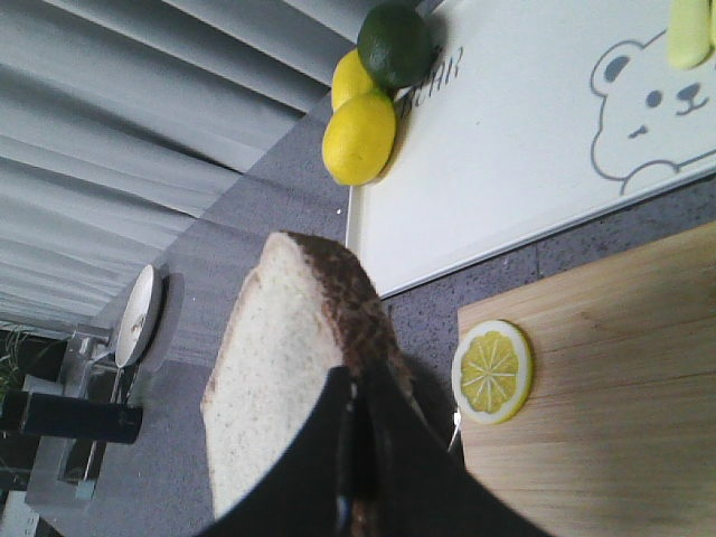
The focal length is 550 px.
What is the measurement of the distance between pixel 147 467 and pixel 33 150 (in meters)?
0.53

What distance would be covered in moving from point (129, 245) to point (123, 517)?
0.58 metres

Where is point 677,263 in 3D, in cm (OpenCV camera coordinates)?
(14.3, 0.3, 24.7)

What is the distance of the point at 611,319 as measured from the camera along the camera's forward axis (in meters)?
0.27

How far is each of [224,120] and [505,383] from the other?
594mm

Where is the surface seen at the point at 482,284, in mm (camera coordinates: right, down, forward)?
(85, 19, 368)

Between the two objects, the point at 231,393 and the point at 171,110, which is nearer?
the point at 231,393

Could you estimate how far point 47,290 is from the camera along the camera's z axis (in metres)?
1.60

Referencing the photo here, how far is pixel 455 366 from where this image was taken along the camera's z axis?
1.102 feet

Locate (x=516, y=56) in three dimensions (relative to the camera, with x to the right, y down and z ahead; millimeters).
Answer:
(119, -146, 407)

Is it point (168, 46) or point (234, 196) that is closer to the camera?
point (168, 46)

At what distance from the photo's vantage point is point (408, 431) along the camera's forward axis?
0.278ft

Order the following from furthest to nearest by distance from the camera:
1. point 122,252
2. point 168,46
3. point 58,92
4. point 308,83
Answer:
point 122,252, point 58,92, point 308,83, point 168,46

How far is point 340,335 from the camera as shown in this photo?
0.13 meters

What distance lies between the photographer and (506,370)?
0.30 meters

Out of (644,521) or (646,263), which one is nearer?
(644,521)

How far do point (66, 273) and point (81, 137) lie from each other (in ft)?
2.50

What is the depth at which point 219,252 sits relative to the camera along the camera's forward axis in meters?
0.89

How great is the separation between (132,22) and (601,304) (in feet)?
1.92

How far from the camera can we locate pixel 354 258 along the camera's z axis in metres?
0.15

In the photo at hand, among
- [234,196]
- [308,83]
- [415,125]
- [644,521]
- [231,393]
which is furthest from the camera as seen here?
[234,196]

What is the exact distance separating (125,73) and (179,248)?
50.7 cm

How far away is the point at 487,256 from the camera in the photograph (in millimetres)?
362
